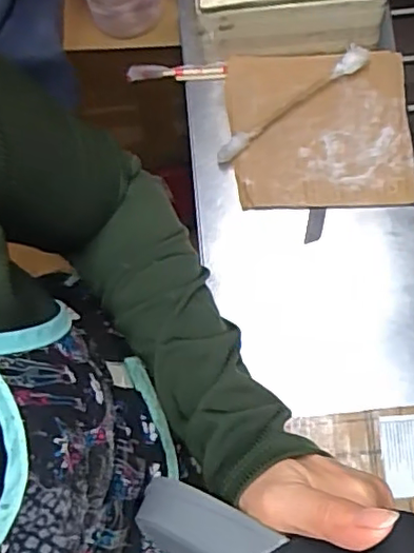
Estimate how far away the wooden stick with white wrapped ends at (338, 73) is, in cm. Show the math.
Opposite edges: (218, 161), (368, 50)
Actual size ≈ 19.6 cm
Apparent size = √((368 − 218)² + (161 − 50)²) = 187 px
Focal length ≈ 610 px
Distance = focal length × actual size / apparent size = 610 × 19.6 / 187 = 63.9 cm
